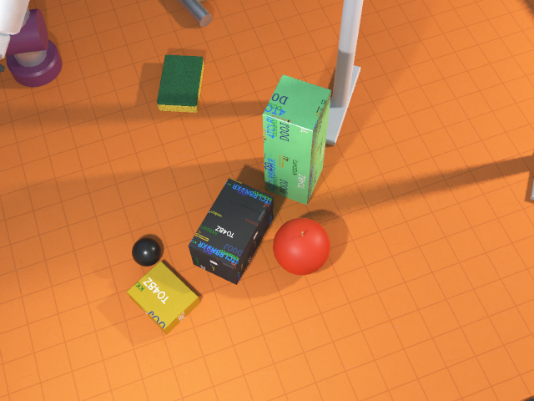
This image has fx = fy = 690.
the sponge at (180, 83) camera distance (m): 1.154
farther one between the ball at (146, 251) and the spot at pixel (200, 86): spot at pixel (200, 86)
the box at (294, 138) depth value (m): 0.921
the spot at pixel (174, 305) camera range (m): 0.975
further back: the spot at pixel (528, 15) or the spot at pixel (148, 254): spot at pixel (528, 15)
